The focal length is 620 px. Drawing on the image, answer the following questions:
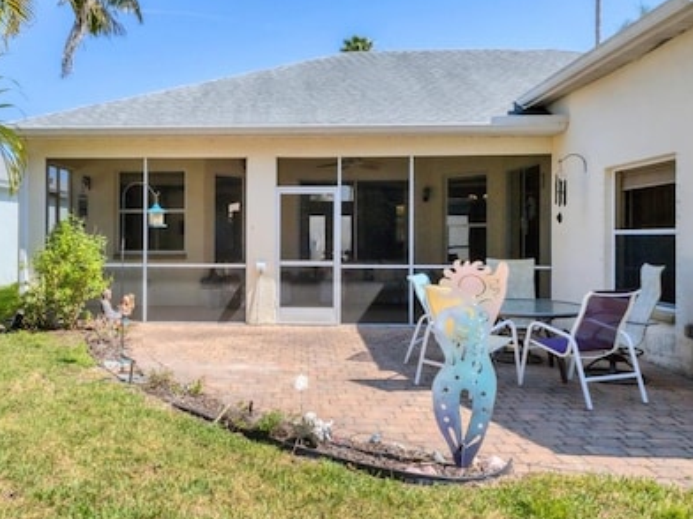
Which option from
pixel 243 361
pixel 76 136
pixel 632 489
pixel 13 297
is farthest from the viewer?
pixel 13 297

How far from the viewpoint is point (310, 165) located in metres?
11.6

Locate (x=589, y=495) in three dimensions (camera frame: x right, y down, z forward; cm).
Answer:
(149, 146, 408)

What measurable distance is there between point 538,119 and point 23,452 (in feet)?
30.9

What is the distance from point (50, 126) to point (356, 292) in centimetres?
636

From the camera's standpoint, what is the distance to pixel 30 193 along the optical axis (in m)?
11.0

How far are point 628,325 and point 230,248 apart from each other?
6910 millimetres

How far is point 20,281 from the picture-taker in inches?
421

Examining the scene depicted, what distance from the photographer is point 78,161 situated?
11511 mm

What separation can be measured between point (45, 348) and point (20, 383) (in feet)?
6.88

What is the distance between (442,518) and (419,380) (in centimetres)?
368

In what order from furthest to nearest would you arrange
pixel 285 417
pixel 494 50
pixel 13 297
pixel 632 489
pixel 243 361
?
pixel 494 50 → pixel 13 297 → pixel 243 361 → pixel 285 417 → pixel 632 489

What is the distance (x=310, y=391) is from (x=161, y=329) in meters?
5.10

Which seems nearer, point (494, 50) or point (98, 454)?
point (98, 454)

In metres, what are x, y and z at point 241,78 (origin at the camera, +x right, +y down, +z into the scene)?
(-2.48, -4.23, 14.34)

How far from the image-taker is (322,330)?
11098 mm

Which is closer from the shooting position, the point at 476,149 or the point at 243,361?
the point at 243,361

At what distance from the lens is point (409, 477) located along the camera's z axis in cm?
420

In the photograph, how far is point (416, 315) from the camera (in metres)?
12.0

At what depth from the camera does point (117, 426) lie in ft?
16.4

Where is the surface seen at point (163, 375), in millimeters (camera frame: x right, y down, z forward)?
(-1991, 1256, 6584)

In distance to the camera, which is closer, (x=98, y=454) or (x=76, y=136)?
(x=98, y=454)

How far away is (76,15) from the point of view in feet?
29.7
